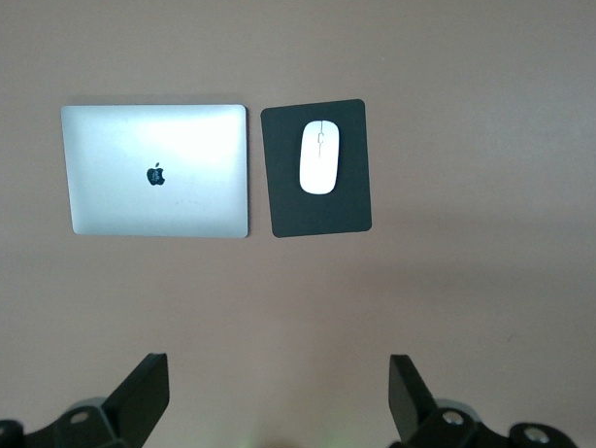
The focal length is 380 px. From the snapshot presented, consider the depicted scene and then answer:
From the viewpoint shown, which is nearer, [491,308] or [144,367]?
[144,367]

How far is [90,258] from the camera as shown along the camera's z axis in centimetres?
65.7

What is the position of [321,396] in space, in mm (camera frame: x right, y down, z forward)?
(43, 312, 675)

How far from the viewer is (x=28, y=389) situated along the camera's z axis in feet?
2.328

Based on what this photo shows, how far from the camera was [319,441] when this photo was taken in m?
0.691

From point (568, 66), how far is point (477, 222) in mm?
263

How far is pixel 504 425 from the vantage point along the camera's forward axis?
2.171 ft

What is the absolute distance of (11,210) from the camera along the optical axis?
0.652 m

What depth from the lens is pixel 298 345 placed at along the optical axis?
661 millimetres

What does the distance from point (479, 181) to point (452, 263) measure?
0.459 feet

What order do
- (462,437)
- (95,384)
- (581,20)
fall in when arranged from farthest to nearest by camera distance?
(95,384), (581,20), (462,437)

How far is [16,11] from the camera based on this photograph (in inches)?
23.55

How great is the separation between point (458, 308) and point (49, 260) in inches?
28.29

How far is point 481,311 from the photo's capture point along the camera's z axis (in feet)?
2.067

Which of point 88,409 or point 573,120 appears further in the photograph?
point 573,120

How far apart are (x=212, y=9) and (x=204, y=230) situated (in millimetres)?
344

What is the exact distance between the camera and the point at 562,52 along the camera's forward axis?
0.557m

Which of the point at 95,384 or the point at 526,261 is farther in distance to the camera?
the point at 95,384

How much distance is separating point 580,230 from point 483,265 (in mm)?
161

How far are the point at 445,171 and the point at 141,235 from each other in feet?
1.681

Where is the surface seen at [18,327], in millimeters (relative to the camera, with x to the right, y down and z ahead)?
(-515, 192, 689)

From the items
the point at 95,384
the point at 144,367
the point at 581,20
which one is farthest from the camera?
the point at 95,384

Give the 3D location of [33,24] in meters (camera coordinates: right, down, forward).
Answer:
(-0.416, -0.313, 0.599)
